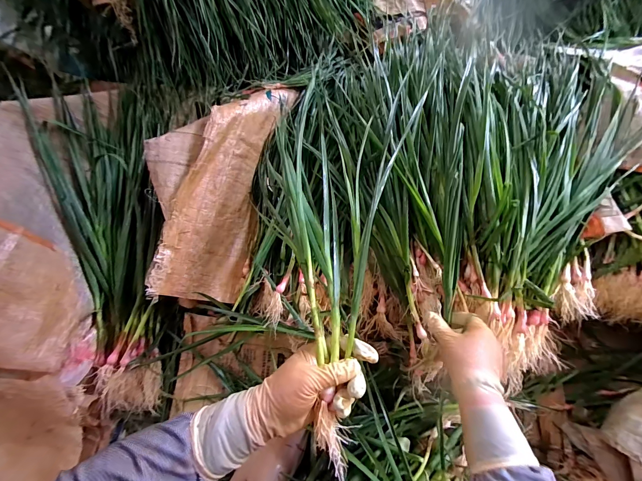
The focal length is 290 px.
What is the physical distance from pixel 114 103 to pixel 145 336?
493 millimetres

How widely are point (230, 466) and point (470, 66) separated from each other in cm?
64.0

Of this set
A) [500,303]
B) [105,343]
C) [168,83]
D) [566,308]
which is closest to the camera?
[500,303]

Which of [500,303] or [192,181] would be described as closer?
[500,303]

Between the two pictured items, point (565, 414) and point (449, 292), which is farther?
point (565, 414)

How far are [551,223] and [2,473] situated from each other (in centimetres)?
98.7

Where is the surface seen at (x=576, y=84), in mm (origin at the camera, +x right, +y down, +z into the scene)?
(464, -284, 531)

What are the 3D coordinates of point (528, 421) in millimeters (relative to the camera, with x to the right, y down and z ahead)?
(363, 317, 511)

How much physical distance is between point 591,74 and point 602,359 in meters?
0.542

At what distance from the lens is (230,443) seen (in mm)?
275

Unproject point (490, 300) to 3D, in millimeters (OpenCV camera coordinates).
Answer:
(243, 86, 419)

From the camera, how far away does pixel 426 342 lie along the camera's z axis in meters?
0.430

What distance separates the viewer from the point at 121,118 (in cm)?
62.6

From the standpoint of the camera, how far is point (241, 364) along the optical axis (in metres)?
0.546

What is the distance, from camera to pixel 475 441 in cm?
29.6

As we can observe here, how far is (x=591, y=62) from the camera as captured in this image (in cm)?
55.4

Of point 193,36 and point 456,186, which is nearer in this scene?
point 456,186

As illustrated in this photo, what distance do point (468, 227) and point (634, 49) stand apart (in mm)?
535

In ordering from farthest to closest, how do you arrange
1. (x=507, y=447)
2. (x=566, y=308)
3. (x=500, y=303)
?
(x=566, y=308) → (x=500, y=303) → (x=507, y=447)

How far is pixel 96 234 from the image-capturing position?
57.0cm

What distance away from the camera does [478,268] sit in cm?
43.8

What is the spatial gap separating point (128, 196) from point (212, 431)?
1.681ft

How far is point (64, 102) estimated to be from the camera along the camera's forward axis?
1.942 feet
